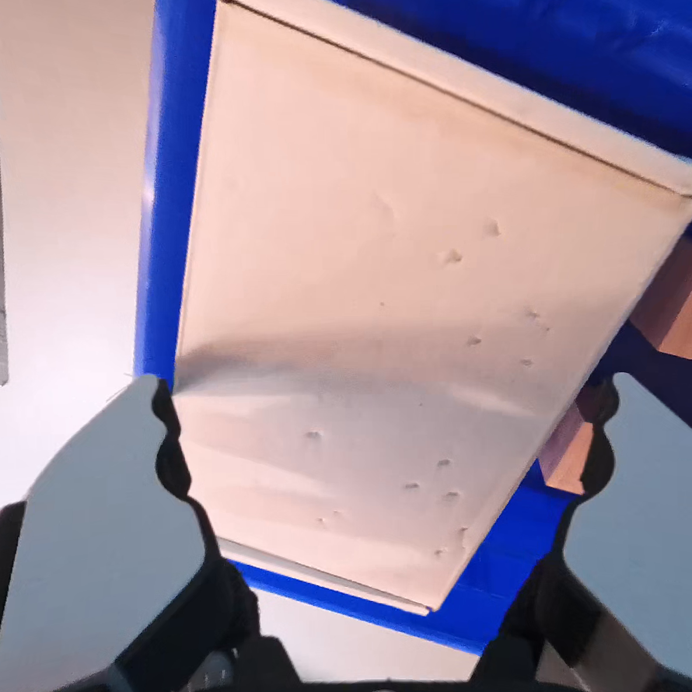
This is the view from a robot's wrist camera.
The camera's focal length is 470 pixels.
farther-by point (96, 324) vs point (198, 30): 6.1 in
distance from camera to point (527, 205): 3.9 in
spatial distance point (640, 264) to point (547, 292): 0.8 in
distance from camera to point (295, 36): 3.8 in
